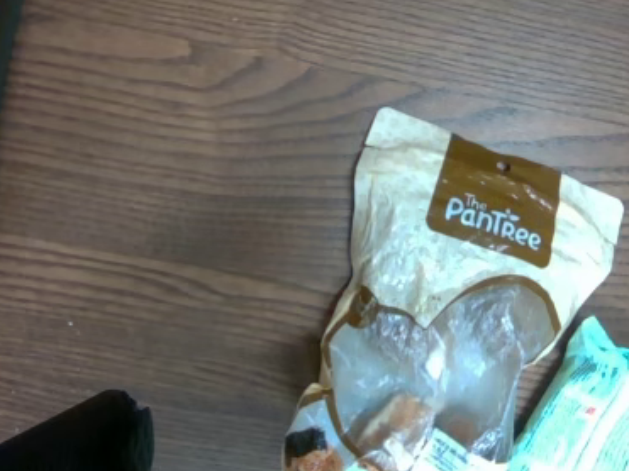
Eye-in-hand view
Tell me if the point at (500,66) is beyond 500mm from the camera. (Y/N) N.
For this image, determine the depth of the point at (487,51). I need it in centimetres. 30.5cm.
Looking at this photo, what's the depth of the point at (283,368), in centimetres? 32.0cm.
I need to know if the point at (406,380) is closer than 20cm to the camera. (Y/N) N.
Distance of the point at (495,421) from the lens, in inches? 10.8in.
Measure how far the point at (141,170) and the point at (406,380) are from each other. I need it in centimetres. 18.5cm.
